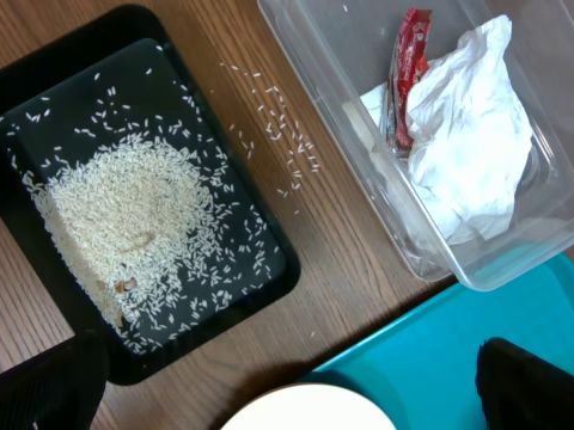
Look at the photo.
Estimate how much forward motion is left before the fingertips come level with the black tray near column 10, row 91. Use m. Around 0.261 m.
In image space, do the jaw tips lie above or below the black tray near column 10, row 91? Below.
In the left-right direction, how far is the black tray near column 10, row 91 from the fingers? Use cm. 23.6 cm left.
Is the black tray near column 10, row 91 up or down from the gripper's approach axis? Up.
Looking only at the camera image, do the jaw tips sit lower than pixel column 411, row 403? No.
